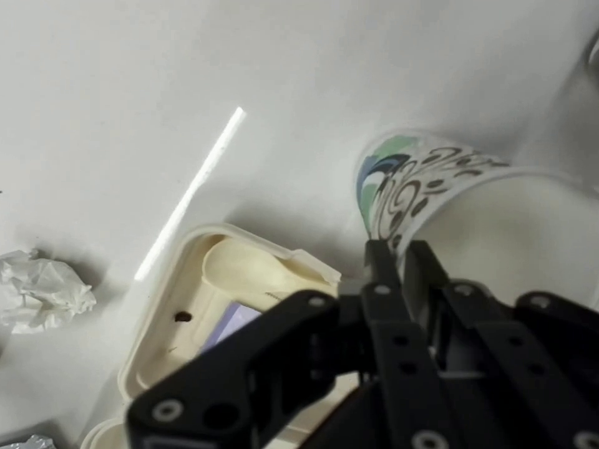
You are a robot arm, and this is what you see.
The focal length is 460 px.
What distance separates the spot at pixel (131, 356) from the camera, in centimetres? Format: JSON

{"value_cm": 27.6}

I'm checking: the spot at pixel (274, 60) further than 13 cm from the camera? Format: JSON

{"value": true}

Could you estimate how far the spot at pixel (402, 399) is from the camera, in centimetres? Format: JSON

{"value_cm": 7.8}

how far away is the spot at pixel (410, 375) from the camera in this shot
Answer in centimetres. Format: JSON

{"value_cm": 8.6}

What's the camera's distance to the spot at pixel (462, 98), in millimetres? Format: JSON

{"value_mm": 250}

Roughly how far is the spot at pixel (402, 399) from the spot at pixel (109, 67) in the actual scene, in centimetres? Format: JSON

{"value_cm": 21.9}

